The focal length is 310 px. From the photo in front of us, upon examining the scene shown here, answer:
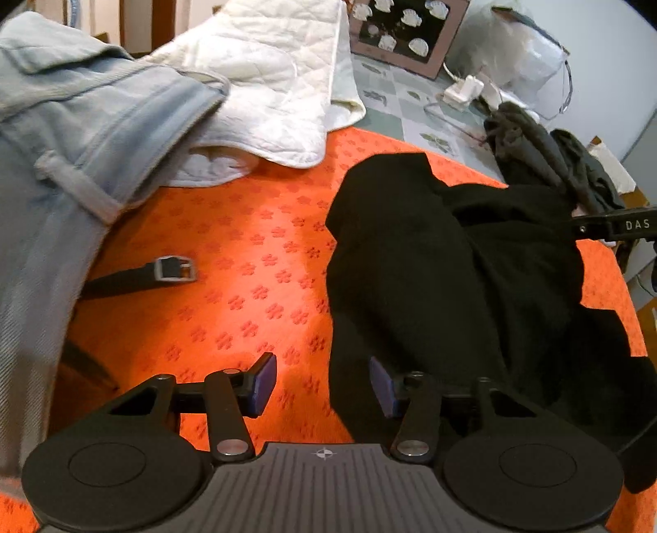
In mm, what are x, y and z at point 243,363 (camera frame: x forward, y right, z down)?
(186, -51, 48)

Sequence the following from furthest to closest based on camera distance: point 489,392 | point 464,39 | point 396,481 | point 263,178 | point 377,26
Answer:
point 464,39 > point 377,26 > point 263,178 > point 489,392 > point 396,481

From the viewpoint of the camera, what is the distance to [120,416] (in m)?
0.063

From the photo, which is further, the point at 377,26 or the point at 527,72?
the point at 377,26

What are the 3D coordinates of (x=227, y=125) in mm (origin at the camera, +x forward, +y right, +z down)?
(248, -90, -150)

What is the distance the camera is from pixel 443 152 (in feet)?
1.337

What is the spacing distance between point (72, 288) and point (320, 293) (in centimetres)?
16.6

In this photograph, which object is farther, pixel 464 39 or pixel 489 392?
pixel 464 39

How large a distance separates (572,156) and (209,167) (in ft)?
1.856

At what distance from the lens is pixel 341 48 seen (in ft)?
1.226

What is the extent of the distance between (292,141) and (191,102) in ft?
0.367

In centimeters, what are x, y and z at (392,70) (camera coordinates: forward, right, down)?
(62.2, 16.9, -54.3)

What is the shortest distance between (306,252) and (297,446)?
0.629 feet

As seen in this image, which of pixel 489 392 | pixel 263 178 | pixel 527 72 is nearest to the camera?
pixel 489 392

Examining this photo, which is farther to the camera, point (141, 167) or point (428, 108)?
point (428, 108)

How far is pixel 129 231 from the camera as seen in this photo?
0.218 metres

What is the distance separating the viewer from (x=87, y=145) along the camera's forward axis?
0.123 m

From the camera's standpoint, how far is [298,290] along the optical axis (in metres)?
0.223

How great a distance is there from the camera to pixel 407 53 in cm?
61.4

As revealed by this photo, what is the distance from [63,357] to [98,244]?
0.072 metres

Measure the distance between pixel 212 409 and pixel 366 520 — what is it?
51mm

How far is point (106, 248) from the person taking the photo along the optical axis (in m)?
0.204

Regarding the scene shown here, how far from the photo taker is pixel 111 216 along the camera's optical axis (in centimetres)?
14.3
